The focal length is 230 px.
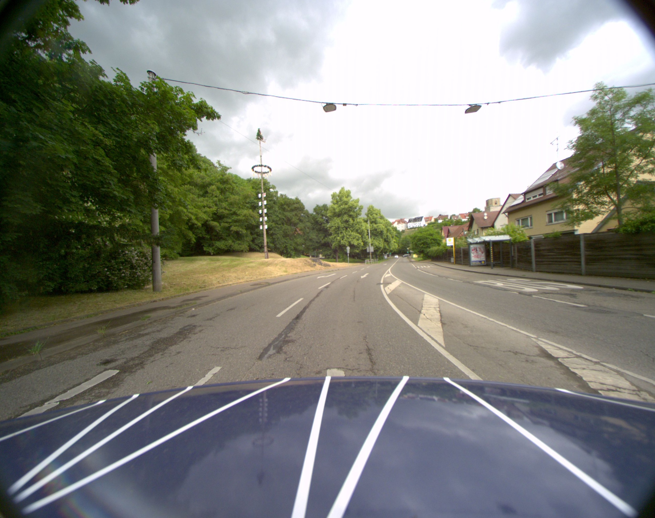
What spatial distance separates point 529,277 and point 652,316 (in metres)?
8.08

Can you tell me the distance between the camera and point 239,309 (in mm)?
8071

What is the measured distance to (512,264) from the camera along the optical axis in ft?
59.1

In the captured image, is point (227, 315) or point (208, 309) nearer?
point (227, 315)

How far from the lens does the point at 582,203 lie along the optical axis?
11.7m

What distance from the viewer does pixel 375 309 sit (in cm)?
742

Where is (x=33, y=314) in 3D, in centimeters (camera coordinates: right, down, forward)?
(-905, 162, 705)

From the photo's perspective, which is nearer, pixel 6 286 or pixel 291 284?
pixel 6 286

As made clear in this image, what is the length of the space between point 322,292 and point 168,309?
20.9ft

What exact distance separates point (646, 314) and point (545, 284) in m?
5.48

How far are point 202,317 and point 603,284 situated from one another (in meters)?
15.0

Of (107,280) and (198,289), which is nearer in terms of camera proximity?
(107,280)

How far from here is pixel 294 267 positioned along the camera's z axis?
1010 inches

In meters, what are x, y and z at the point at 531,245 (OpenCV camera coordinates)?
(12.98, -1.03, 14.70)

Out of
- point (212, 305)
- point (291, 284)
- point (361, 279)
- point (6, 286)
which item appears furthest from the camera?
point (361, 279)

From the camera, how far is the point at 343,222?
45.0 m

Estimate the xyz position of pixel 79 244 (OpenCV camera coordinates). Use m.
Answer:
(-7.26, -0.48, 6.70)

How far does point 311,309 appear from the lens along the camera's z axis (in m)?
7.70

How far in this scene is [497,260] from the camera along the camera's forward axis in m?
21.2

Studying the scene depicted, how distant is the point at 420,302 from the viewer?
830 centimetres

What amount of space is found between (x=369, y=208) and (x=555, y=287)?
53.7m

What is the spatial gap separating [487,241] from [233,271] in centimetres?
2175

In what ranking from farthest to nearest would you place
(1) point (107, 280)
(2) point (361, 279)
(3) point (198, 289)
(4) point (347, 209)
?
1. (4) point (347, 209)
2. (2) point (361, 279)
3. (3) point (198, 289)
4. (1) point (107, 280)
